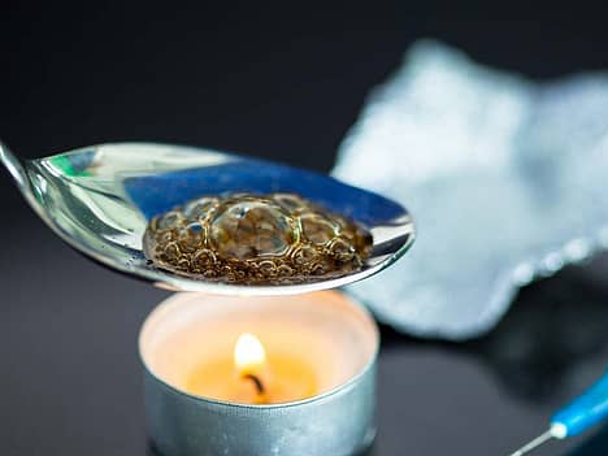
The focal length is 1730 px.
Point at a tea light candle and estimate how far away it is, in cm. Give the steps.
Location: (259, 385)
Edge pixels: (144, 385), (373, 387)
Size in the image = √((373 - 144)² + (387 - 385)²) = 229 px
Actual size ≈ 3.6 cm
Distance from the camera = focal length × actual size / size in the image = 1730 × 3.6 / 229 = 27.2 cm
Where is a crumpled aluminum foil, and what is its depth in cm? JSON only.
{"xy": [499, 182], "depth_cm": 35.0}
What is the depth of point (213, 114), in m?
0.372
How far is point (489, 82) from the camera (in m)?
0.358
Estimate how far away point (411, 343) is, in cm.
30.5
